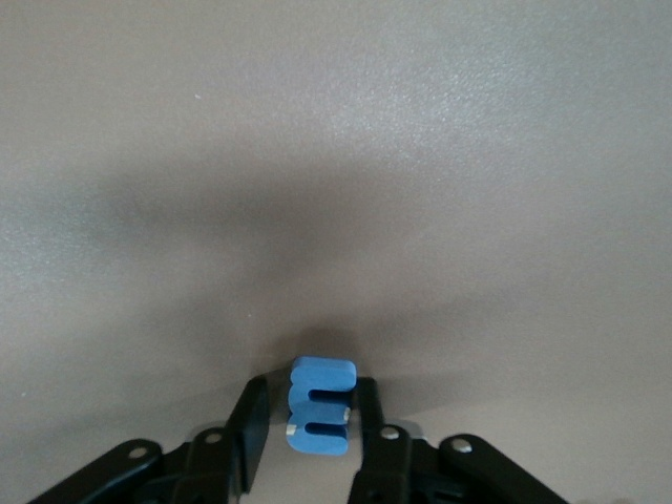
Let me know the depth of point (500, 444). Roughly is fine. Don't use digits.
Six inches.
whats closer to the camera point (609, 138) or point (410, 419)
Point (609, 138).
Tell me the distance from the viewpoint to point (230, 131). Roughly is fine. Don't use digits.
Five inches.
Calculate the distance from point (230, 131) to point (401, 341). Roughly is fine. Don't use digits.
Four inches.
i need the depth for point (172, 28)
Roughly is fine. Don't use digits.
Five inches.
